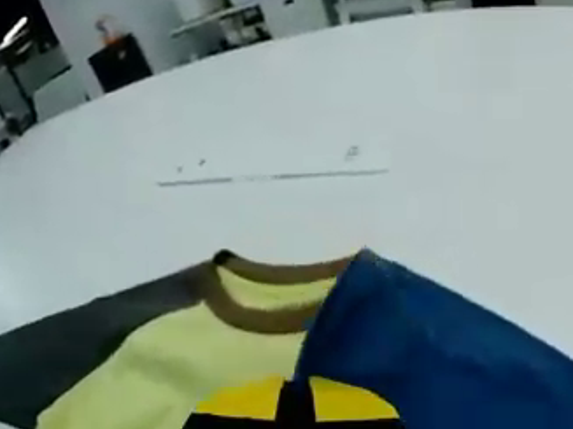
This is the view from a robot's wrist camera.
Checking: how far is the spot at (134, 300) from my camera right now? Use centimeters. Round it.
31 cm

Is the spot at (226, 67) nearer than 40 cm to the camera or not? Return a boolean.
false

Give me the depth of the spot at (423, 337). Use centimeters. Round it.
20 cm

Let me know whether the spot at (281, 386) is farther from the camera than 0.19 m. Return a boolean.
false

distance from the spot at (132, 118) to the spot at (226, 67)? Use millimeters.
255 mm

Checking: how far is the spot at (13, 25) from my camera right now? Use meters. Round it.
3.20 m

